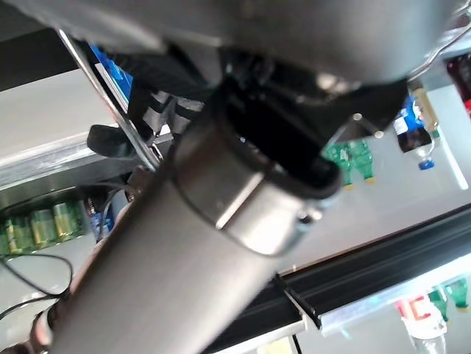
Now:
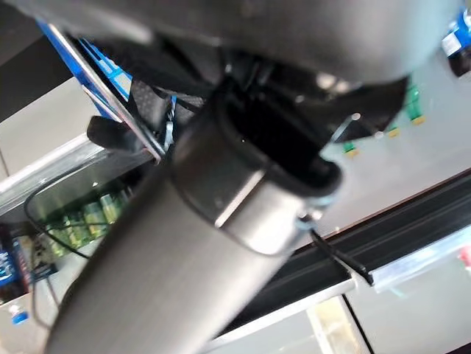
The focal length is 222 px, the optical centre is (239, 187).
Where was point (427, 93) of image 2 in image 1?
[379, 159]
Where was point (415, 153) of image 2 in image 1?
[365, 207]
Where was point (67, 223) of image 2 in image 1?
[10, 227]
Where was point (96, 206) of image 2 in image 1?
[47, 213]
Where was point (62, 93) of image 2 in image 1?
[36, 90]
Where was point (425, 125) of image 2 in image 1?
[375, 184]
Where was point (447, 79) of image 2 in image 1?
[397, 151]
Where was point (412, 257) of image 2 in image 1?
[355, 305]
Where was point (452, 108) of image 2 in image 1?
[397, 173]
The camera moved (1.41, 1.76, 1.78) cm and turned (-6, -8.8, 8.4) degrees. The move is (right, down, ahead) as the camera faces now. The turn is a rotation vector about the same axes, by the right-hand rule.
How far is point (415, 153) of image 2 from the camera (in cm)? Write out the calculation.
Same point in image 1: (365, 207)
Lens distortion: small
Without the rotation = (365, 207) rotated by (6, 8.8, -8.4) degrees = (415, 161)
Shift in y = 161 - 153 = 8 px, too small to triangulate
Depth by eye ≈ 57.5 cm
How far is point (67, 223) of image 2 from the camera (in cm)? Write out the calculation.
Same point in image 1: (10, 227)
Lens distortion: too large to triangulate
Depth by eye ≈ 66.6 cm
